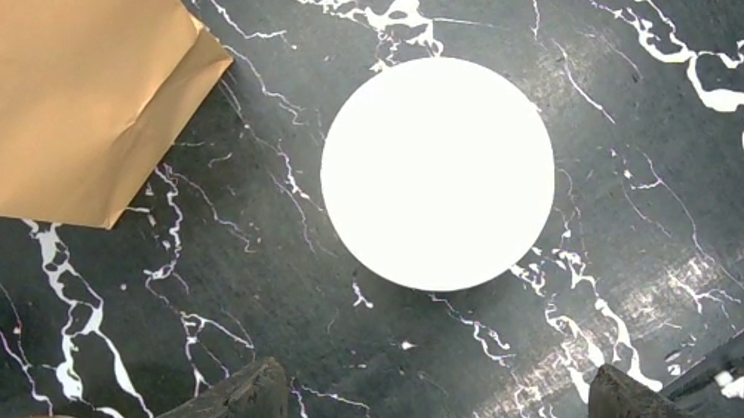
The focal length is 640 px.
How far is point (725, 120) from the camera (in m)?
0.335
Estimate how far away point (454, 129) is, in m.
0.242
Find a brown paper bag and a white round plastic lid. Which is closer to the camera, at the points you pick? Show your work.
Brown paper bag: at (25, 65), depth ≈ 21.3 cm
White round plastic lid: at (436, 157), depth ≈ 24.2 cm
Compare the depths: 21.3 < 24.2
Closer: brown paper bag
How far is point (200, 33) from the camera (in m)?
0.284
